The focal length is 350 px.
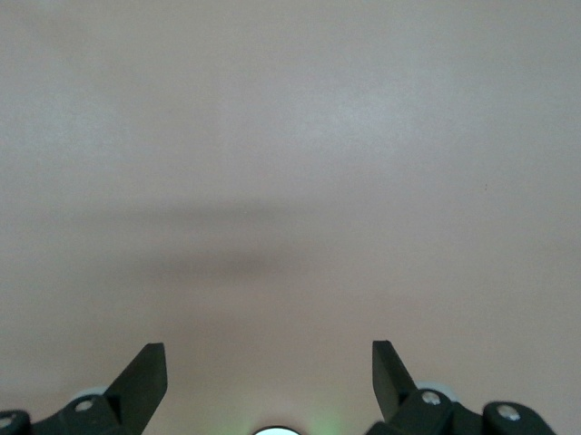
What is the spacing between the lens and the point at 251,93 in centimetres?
59.9

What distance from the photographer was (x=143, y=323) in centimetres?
67.9

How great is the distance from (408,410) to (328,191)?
0.53 m

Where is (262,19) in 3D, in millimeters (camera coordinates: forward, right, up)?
(578, -50, 331)

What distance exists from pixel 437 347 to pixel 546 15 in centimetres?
60.0

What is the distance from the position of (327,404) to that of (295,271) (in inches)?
11.23

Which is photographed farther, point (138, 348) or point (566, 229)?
point (138, 348)

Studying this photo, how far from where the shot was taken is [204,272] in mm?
657

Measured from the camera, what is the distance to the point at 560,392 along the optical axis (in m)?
0.68

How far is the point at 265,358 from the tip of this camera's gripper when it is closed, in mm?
564

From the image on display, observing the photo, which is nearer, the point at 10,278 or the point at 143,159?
the point at 143,159

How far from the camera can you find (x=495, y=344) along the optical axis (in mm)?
664

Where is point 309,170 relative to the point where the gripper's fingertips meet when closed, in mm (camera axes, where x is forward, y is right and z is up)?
(455, 39, 144)

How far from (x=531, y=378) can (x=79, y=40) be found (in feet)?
3.38

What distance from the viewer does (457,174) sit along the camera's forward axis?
0.61 m

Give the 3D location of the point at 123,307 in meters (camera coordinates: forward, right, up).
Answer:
(0.674, -0.328, -0.172)

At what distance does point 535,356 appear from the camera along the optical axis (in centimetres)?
66.6

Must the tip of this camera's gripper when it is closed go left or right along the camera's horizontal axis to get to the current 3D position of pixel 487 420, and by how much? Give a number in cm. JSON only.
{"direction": "right", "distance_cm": 6.5}

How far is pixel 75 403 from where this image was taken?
0.11 metres

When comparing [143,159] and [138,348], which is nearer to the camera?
[143,159]

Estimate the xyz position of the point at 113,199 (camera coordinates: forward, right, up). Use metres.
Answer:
(0.637, -0.326, 0.035)

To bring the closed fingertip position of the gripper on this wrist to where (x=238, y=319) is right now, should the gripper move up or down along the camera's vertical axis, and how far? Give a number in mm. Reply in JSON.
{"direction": "down", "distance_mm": 133}

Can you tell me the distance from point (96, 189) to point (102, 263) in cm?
13.9

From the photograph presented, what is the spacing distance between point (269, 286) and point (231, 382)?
0.22 m

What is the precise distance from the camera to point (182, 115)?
0.61 meters
